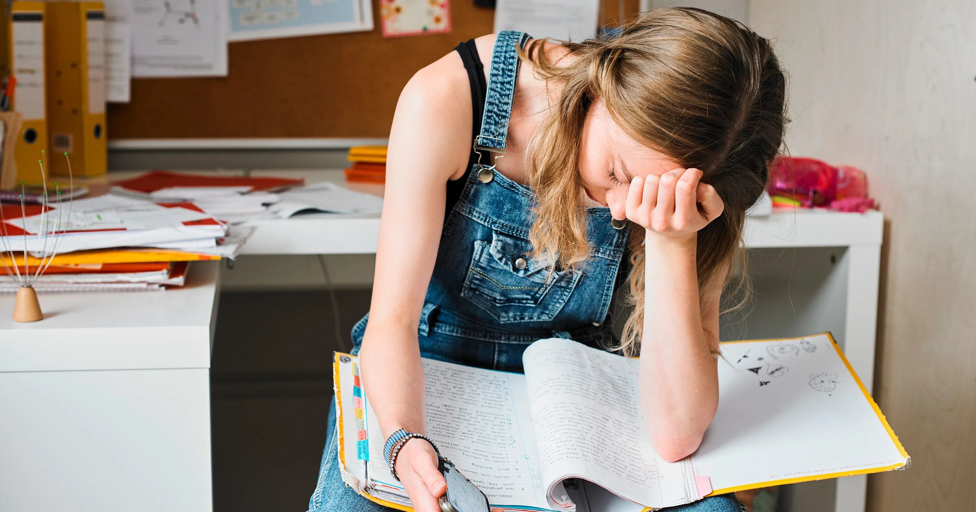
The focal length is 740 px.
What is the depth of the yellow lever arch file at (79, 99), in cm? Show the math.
Opposite edges: (74, 1), (78, 176)
True size ≈ 34.0 cm
Size in the image = √((78 − 74)² + (176 − 1)²) = 175 px
Distance = focal length × true size / size in the image = 740 × 34.0 / 175 = 143.8 cm
